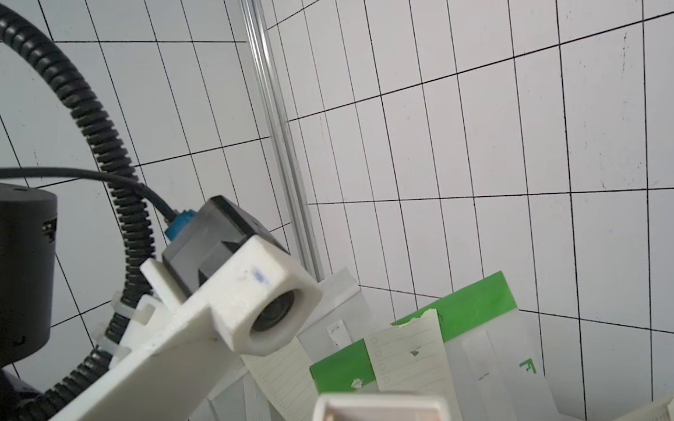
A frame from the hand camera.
Is the gap between the camera and the lined receipt located at (280, 382) smaller than 60 centimetres?
Answer:
yes
How much distance separates the camera from the notched receipt located at (408, 353) (centimetres)? Round it. Answer in a sentence.
Answer:
That's 32 centimetres.
Which has more distance from the camera: the surface at (491, 64) or the surface at (103, 6)? Answer in a sentence.
Answer:
The farther one is the surface at (103, 6).
How far away from the viewer does the surface at (575, 236) sit (centimetres)? Round it. Tell me briefly.
Answer:
Roughly 46 centimetres from the viewpoint.
What is the depth value of the surface at (458, 367) (centimetres)? Round it. Tell me briefly.
Answer:
33 centimetres or so.
Please tell me the depth of the surface at (543, 24) as seen from the camera. [centimetres] Round it. Answer in a sentence.
Answer:
The camera is 43 centimetres from the surface at (543, 24).
From this vantage point, how far off is the surface at (554, 26) (centimetres)? Round it. Answer in a sentence.
Answer:
It's 42 centimetres away.
From where this photo was taken, how far away is the surface at (186, 0) (centimetres)? Round it. Answer in a sentence.
Answer:
It's roughly 72 centimetres from the lens.
